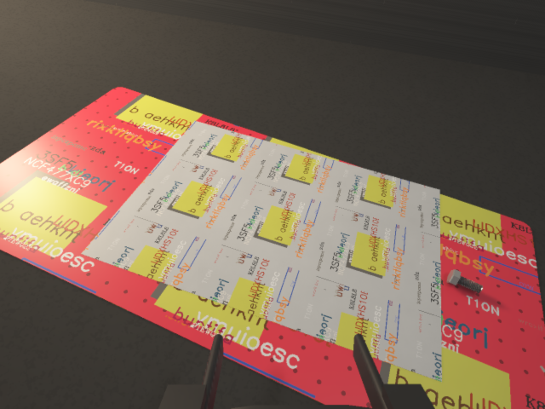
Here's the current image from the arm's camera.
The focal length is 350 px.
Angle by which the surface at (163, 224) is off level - 0°
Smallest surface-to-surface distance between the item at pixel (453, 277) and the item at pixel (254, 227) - 0.5cm
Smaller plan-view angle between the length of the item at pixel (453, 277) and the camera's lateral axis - 27°
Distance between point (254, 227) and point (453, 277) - 17.9cm
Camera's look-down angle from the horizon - 47°
